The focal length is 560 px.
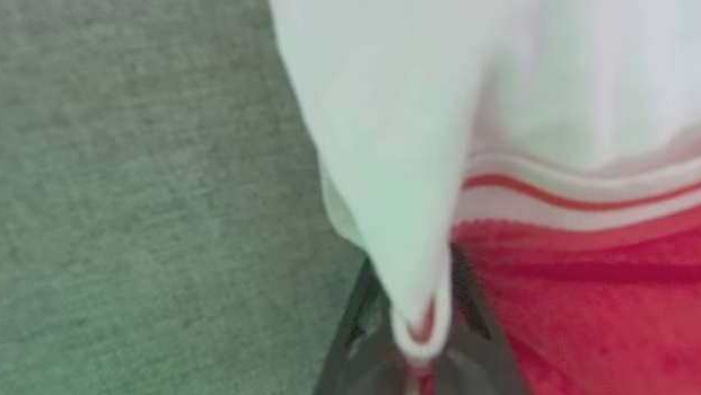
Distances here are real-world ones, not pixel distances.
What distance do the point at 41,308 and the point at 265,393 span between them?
0.116 ft

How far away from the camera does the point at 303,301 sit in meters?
0.088

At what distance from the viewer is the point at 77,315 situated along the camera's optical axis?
0.287 ft

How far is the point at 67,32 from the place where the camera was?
0.255 feet

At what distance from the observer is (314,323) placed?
0.293ft

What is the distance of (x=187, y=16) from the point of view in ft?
0.255

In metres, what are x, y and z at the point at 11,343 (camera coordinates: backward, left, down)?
(-0.088, 0.050, 0.021)

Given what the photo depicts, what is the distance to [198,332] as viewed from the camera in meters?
0.089

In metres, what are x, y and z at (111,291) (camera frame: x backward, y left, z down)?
(-0.087, 0.035, 0.014)

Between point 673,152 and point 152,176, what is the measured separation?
8.5 cm

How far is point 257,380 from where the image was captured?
91mm

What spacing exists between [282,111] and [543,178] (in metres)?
0.045

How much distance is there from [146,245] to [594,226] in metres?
0.072

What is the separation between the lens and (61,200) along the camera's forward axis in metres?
0.083

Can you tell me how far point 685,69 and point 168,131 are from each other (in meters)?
0.082

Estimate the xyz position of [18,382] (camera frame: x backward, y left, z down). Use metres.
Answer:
(-0.090, 0.050, 0.028)

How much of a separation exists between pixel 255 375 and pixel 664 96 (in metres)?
0.081

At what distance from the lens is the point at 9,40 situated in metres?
0.078
